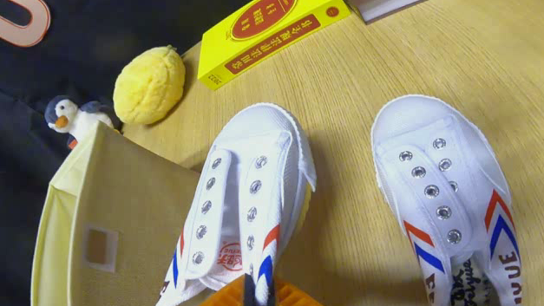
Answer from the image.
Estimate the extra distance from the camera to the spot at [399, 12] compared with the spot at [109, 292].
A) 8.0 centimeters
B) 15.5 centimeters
B
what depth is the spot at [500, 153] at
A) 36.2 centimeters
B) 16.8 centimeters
B
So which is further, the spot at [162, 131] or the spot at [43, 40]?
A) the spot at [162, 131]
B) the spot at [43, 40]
B
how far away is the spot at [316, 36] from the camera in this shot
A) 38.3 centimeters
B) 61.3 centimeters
A
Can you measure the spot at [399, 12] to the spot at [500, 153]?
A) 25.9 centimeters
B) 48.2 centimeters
A
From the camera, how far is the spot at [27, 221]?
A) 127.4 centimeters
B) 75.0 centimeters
B
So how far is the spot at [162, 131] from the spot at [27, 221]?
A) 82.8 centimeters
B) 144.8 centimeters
A
